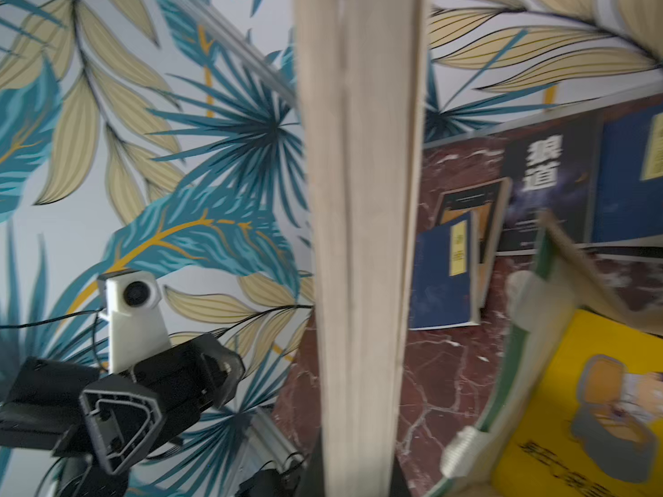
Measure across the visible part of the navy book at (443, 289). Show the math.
Actual size ≈ 18.4 cm
Edge pixels: (443, 223), (443, 327)
Size in the image = 327 - 223 = 104 px
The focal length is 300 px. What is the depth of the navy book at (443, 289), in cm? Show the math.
Distance from the camera = focal length · actual size / size in the image = 300 · 18.4 / 104 = 53.1 cm
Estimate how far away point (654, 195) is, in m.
0.355
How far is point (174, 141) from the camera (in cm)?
64.2
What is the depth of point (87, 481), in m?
0.288
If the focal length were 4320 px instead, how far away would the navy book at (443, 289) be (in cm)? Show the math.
Distance from the camera = focal length · actual size / size in the image = 4320 · 18.4 / 104 = 764.3 cm
